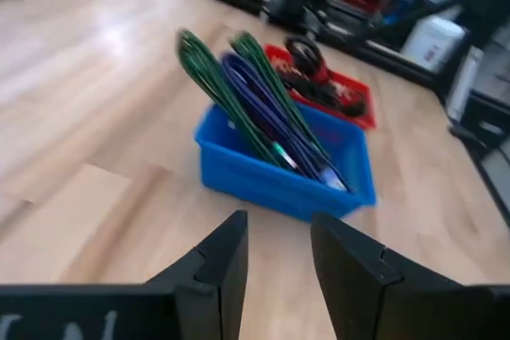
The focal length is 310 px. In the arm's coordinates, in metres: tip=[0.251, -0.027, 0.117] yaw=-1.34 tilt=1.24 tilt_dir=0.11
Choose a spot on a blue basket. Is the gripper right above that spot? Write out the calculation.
Blue basket: at (279, 179)
Spot straight below the gripper: below the picture
Offset right in the picture ≈ 0.034 m
Offset up in the picture ≈ 0.112 m
Picture right, in the arm's axes = (cos(yaw), sin(yaw)) = (cos(-1.34), sin(-1.34)) = (0.229, -0.973)
Picture up, in the arm's axes = (-sin(yaw), cos(yaw)) = (0.973, 0.229)
Move = offset right × picture right + offset up × picture up = 0.034 × (0.229, -0.973) + 0.112 × (0.973, 0.229) = (0.117, -0.007) m
Target = tip + move = (0.251, -0.027) + (0.117, -0.007) = (0.368, -0.034) m
Length of the move = √(0.117² + (-0.007)²) = 0.117 m
Lined up (within 0.02 m)? 0.117 ≥ 0.02, so no
